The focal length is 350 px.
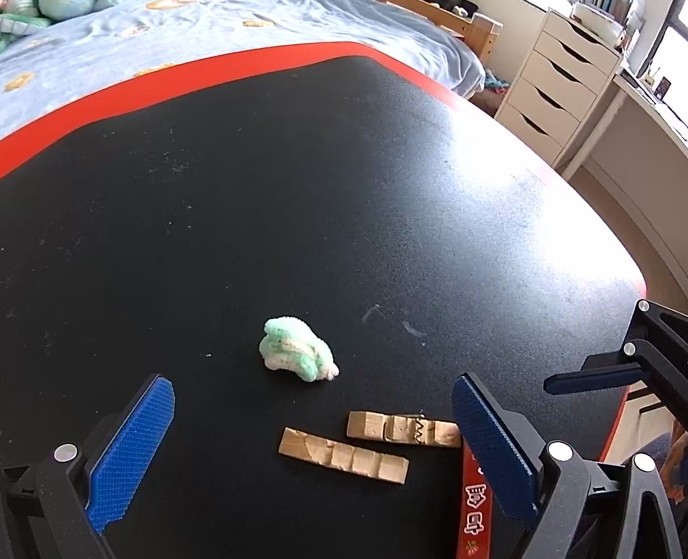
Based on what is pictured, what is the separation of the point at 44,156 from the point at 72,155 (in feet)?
0.109

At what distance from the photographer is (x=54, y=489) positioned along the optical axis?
0.043 m

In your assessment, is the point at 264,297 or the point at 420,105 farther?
the point at 420,105

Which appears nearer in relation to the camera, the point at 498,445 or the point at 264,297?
the point at 498,445

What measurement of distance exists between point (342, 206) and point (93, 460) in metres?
0.195

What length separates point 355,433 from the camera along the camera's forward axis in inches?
5.57

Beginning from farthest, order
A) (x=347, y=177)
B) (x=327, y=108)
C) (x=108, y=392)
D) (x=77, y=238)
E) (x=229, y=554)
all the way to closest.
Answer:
(x=327, y=108)
(x=347, y=177)
(x=77, y=238)
(x=108, y=392)
(x=229, y=554)

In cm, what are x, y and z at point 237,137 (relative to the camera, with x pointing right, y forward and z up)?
(-7.9, 23.8, 10.8)

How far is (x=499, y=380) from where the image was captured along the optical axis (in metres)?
0.178

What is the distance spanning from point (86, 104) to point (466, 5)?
2.074 m

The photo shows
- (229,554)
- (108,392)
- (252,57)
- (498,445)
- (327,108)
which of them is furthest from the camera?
(252,57)

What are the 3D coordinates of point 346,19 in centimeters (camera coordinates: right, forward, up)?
(2.3, 71.0, 67.0)

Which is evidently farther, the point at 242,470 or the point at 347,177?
the point at 347,177

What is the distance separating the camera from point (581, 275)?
0.248 meters

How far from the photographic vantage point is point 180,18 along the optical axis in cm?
56.5

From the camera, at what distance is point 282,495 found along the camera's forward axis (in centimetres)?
12.4

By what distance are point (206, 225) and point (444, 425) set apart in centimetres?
16.8

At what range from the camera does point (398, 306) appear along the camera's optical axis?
0.189 meters

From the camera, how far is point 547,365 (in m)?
0.191

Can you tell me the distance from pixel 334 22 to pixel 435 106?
0.568m

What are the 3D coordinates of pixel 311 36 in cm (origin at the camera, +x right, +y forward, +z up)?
(-5.4, 57.4, 49.3)

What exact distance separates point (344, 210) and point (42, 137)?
28.1 cm

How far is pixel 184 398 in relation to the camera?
0.136 m
